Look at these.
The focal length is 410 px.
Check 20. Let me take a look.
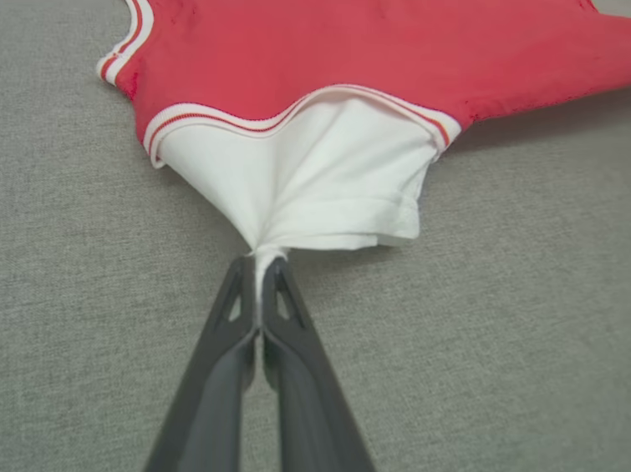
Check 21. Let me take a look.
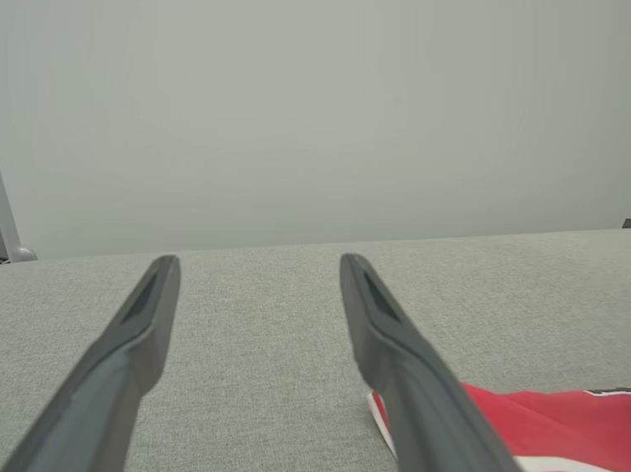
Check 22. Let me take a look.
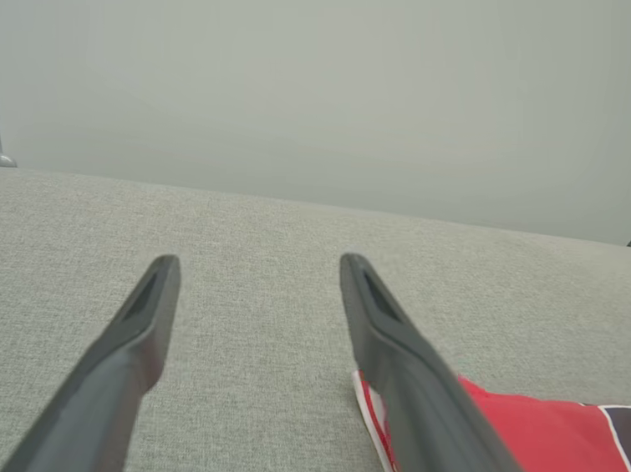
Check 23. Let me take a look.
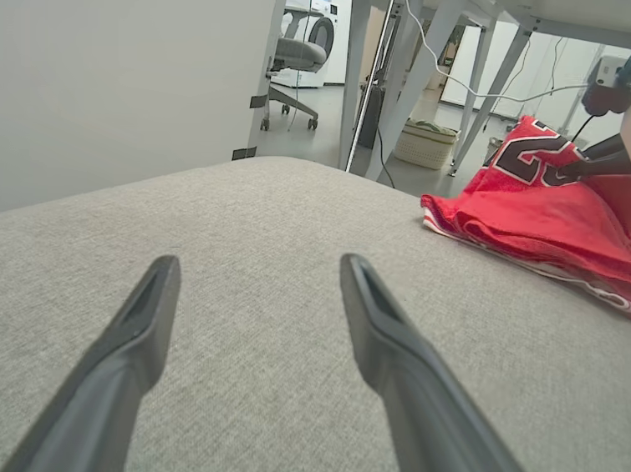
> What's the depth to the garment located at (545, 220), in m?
0.366 m
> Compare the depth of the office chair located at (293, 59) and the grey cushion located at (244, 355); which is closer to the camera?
the grey cushion
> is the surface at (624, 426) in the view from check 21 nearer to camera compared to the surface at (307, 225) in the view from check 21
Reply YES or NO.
YES
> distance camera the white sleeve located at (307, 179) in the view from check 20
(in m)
0.164 m
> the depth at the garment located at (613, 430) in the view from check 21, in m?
0.282 m
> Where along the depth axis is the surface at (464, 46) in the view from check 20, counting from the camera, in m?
0.308 m
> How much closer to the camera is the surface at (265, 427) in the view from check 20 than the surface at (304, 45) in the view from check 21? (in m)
0.480 m
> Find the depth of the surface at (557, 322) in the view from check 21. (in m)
0.397 m
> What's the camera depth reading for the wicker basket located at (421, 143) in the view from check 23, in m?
2.166 m
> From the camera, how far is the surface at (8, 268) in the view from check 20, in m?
0.146 m
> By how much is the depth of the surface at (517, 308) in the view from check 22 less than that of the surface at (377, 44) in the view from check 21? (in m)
0.265 m
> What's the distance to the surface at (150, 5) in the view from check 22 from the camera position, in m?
0.540 m
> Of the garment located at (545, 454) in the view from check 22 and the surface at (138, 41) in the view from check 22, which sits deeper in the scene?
the surface at (138, 41) in the view from check 22
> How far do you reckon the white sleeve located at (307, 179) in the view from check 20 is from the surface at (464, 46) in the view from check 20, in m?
0.212 m
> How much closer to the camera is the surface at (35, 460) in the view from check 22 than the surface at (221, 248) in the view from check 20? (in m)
0.124 m
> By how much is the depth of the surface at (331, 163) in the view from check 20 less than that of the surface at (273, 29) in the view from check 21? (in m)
0.430 m
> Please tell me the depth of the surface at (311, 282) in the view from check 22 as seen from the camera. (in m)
0.330 m
